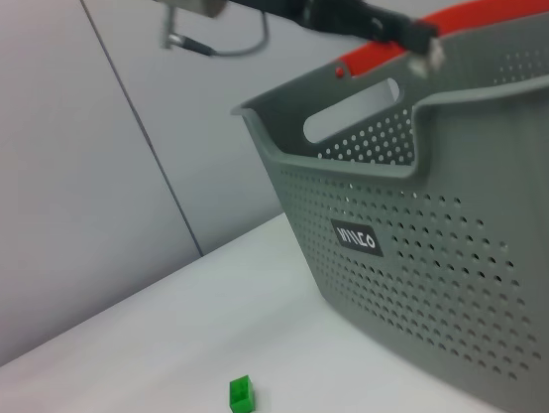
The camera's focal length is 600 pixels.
> does the point at (x=221, y=313) sit closer to the lens than the point at (x=171, y=403) does
(yes/no)
no
> Which is the more distant of the point at (x=331, y=78) and the point at (x=106, y=152)? Reply in plain English.
The point at (x=106, y=152) is more distant.
> What is the depth value of the point at (x=428, y=308), in cm? Roughly is fine. Reply in plain English.
That's 35 centimetres.
> Depth reading at the point at (x=288, y=287), in cm? Roughly is fine. Reply in plain English.
Somewhere near 61 centimetres.
> Please report the distance between the lens and the point at (x=271, y=288). Answer in cm. Roughly is fine. Reply in plain English.
It's roughly 63 centimetres from the lens.
> Give an estimate of the distance between the point at (x=428, y=308) and the point at (x=288, y=287). Answer in cm. Roughly is fine. Reply in plain English.
Estimated: 27 centimetres.
